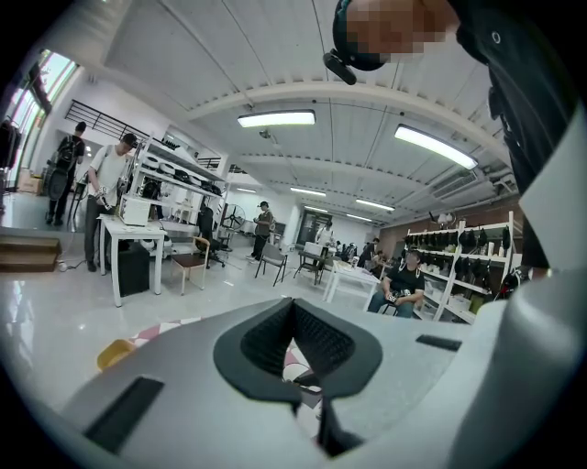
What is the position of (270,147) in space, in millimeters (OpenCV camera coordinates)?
(-540, -2026, 2978)

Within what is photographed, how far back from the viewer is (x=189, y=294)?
4.795ft

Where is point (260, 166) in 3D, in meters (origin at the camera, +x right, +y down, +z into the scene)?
(-1.023, -2.080, 4.023)

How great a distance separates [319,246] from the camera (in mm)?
3470

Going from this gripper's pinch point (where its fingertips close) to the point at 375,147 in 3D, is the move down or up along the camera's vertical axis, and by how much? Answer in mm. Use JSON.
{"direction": "up", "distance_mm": 1554}

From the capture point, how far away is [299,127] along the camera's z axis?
207.8cm

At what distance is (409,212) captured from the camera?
3.87 metres

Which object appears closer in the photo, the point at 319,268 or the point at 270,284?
the point at 270,284

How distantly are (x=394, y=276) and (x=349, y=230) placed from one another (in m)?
2.88

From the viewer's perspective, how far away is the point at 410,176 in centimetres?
237.3

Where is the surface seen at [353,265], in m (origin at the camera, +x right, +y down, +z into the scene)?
(0.930, 0.502, 1.986)

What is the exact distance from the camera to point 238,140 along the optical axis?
2.81 metres

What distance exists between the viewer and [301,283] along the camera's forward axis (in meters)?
3.00

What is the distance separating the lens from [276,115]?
1.46 m

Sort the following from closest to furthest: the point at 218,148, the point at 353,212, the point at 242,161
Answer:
the point at 218,148, the point at 242,161, the point at 353,212

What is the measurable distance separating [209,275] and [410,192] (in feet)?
16.50

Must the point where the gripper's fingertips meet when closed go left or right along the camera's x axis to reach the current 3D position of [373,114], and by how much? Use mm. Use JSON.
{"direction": "right", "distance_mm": 1077}

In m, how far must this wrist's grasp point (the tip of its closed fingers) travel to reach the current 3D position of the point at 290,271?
3.67

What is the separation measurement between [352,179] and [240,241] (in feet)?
14.58

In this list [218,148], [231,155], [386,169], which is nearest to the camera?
[386,169]

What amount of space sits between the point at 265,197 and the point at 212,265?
3.14 metres

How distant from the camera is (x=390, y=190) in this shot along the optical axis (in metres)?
3.34

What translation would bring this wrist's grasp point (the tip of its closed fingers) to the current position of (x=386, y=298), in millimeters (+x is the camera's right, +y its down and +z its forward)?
(1311, 873, 1511)

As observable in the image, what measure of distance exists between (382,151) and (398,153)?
0.30 m

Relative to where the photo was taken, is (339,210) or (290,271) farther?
(339,210)

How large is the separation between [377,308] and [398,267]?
2.400ft

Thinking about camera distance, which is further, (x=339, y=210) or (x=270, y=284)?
(x=339, y=210)
